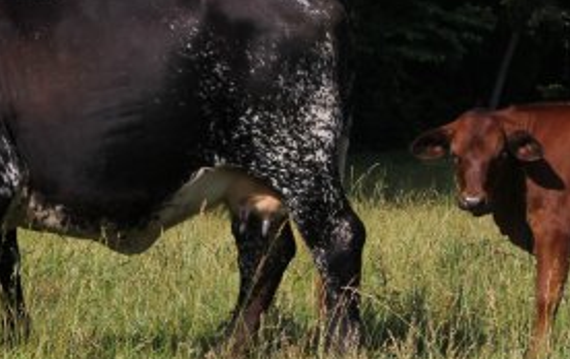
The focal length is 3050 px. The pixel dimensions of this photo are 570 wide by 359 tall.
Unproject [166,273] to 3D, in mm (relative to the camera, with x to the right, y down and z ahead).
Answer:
(-673, 532, 17285)

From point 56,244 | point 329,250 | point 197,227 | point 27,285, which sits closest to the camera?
point 329,250

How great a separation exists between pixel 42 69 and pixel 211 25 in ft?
2.68

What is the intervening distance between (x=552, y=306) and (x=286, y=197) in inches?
53.3

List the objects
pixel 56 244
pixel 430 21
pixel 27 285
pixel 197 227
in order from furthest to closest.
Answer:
pixel 430 21
pixel 197 227
pixel 56 244
pixel 27 285

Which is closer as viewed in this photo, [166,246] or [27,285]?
[27,285]

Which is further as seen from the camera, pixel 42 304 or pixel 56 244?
pixel 56 244

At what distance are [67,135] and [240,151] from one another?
0.80 metres

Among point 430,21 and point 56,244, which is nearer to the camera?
point 56,244

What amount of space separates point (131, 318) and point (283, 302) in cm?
205

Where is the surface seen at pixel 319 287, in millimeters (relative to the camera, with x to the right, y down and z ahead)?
(173, 551, 15499)

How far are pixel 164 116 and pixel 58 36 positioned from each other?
2.12ft

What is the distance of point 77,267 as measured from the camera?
58.1 feet

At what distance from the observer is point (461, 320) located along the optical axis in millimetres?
14745

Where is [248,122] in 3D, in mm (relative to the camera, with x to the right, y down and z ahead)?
(-165, -259, 13927)

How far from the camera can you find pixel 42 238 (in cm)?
2169

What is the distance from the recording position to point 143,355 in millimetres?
12599

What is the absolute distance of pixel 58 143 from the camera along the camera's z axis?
13776mm

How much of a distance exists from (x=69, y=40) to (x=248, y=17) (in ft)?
2.78

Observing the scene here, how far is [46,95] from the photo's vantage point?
13.8 m

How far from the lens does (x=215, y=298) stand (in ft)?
53.6

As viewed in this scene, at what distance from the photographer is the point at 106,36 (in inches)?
551

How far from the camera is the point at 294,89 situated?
14.0 metres
